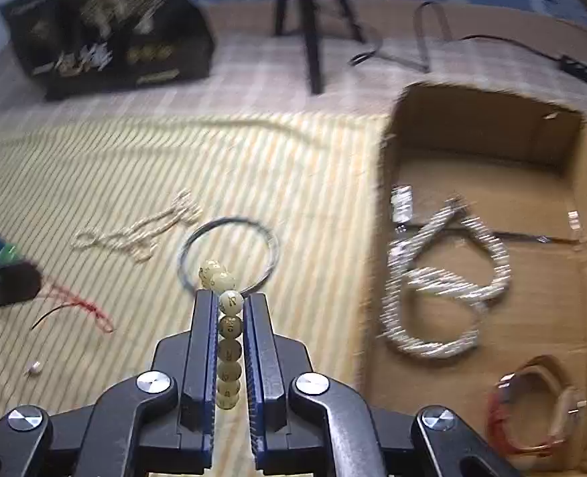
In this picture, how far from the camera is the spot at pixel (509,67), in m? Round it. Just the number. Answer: 0.40
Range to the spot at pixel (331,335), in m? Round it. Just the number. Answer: 0.26
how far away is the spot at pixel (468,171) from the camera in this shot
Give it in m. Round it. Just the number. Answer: 0.31
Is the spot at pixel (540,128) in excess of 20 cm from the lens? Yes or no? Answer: yes
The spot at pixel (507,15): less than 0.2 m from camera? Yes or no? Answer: no
